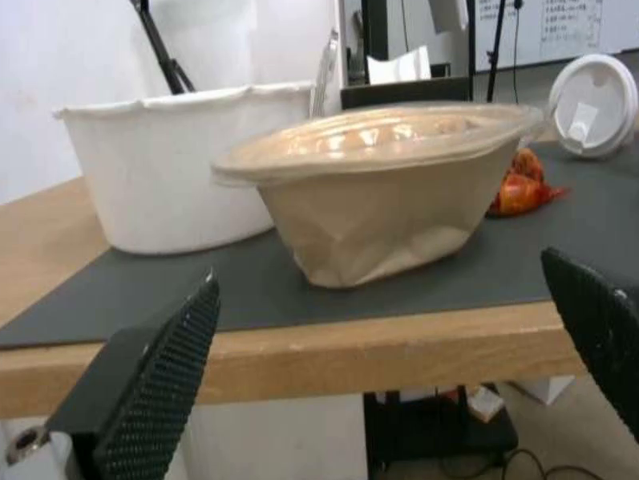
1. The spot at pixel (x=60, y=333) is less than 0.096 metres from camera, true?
No
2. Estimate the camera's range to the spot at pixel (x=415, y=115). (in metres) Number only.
0.307
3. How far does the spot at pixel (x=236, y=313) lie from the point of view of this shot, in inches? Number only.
8.9
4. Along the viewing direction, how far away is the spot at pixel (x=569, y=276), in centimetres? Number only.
10.0
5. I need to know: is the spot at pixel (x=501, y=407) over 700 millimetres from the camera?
Yes
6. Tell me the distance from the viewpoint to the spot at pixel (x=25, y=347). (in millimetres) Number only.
225
